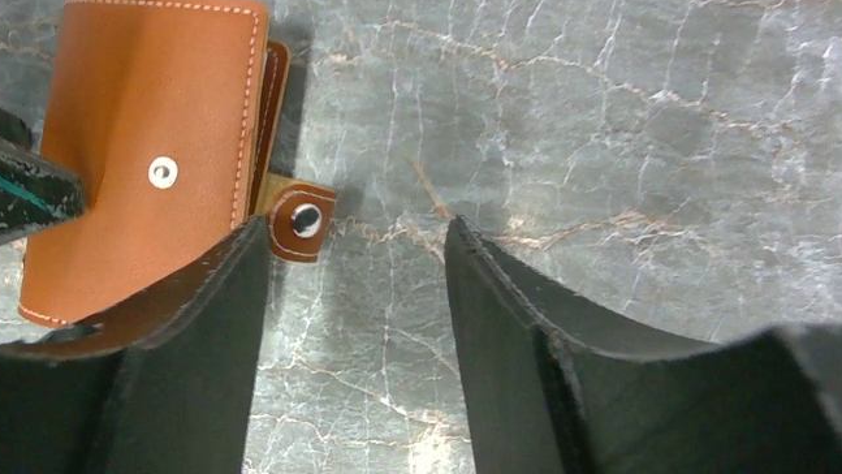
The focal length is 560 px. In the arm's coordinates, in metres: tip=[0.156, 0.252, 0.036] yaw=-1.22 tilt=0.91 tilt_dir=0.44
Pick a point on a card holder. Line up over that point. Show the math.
Card holder: at (172, 70)
Spot straight below the gripper: (369, 217)
Error right in the picture ~ -0.055 m
Error up in the picture ~ 0.045 m
Picture right, in the arm's axes = (cos(yaw), sin(yaw)) = (cos(-1.22), sin(-1.22)) = (0.344, -0.939)
Picture up, in the arm's axes = (-sin(yaw), cos(yaw)) = (0.939, 0.344)
Move = error right * picture right + error up * picture up = -0.055 * (0.344, -0.939) + 0.045 * (0.939, 0.344) = (0.023, 0.067) m
Target = tip + move = (0.156, 0.252) + (0.023, 0.067) = (0.179, 0.319) m
Distance to move = sqrt(0.023**2 + 0.067**2) = 0.071 m
Lined up to begin with (within 0.02 m)? 0.071 >= 0.02, so no
